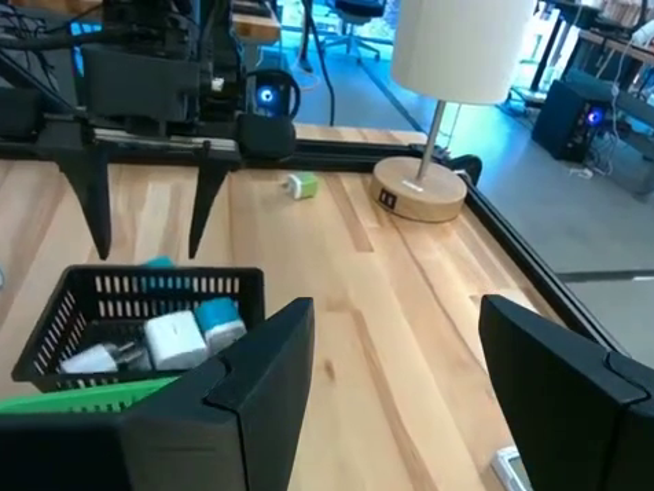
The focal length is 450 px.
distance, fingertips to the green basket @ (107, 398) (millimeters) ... 248
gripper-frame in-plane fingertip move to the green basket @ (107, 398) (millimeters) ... left by 170, down by 129
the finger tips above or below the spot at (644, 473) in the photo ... above
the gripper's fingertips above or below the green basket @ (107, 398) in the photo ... above
